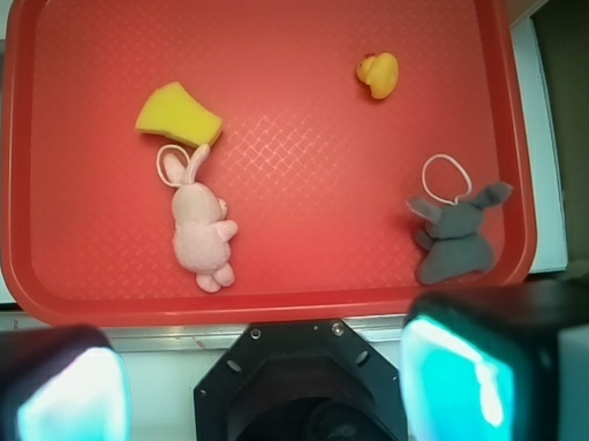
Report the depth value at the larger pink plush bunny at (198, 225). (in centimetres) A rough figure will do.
27 centimetres
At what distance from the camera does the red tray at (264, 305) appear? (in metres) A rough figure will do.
0.28 metres
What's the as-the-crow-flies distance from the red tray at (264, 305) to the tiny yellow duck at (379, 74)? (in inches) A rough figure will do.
8 inches
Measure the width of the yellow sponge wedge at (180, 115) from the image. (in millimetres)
37 millimetres
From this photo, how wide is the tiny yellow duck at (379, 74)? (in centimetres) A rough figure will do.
3 centimetres
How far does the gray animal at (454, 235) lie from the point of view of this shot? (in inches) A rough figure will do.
10 inches
